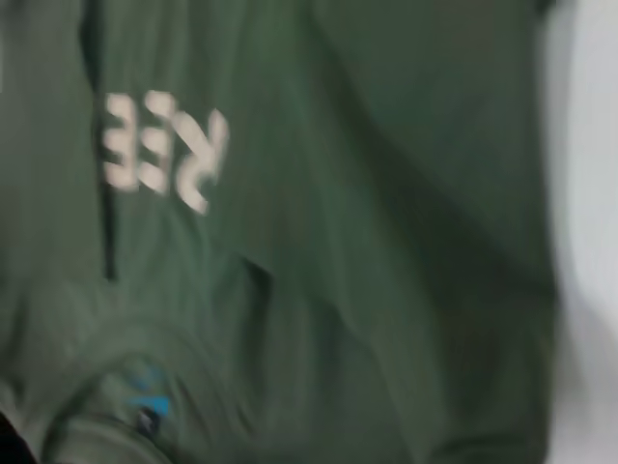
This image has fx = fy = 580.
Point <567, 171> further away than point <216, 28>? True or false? false
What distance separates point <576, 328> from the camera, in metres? The depth is 0.193 meters.
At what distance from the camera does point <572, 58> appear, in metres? It's 0.191 meters away.
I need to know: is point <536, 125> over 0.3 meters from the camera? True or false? false
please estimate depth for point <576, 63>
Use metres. That's 0.190 meters.
